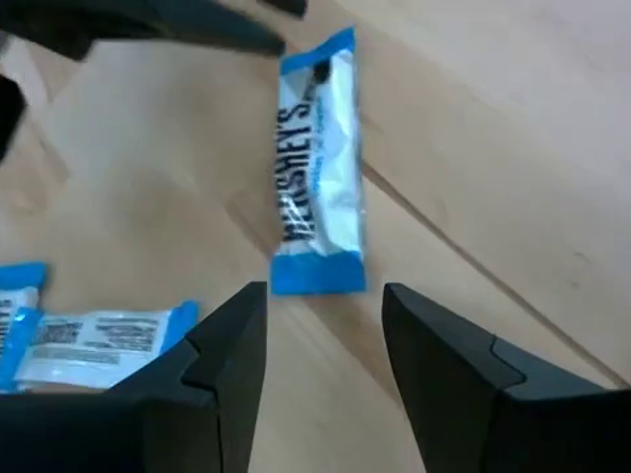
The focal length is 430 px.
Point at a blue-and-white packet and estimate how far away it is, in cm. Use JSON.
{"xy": [320, 256], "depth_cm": 13.5}
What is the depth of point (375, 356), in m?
0.13
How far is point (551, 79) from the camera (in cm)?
12.6
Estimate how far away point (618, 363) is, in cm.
10.4
